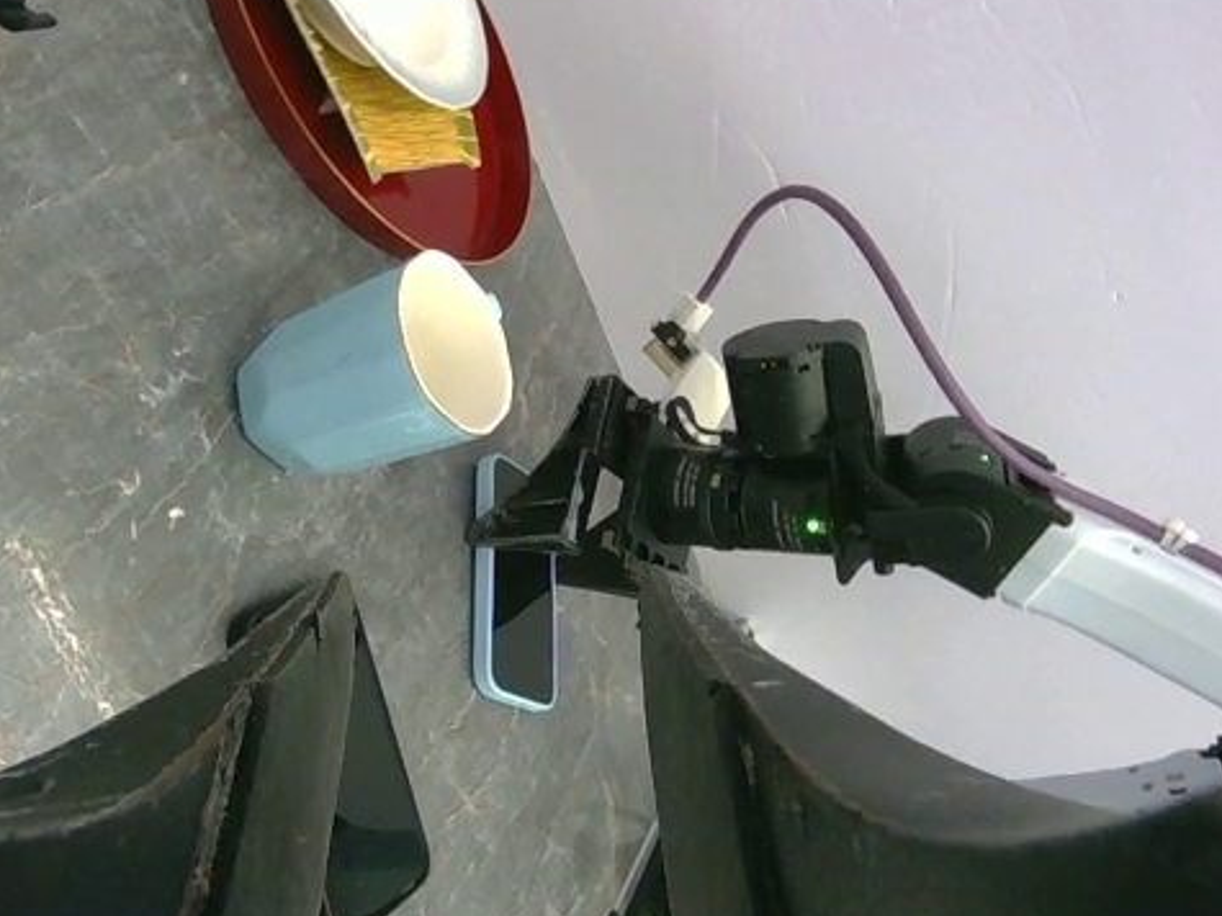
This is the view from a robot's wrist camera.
Question: Measure the width of the light blue cup seen at 392,371 from the image. Reply in plain English.
Answer: It measures about 7.5 cm.

Question: Please estimate the real-world length of the light blue cup seen at 392,371, taking its longest visible dimension. Reply in plain English.
Answer: Roughly 12.7 cm.

Question: How far does the camera sit from the light blue cup seen at 392,371? Reply in plain English.
Answer: Maybe 40.8 cm.

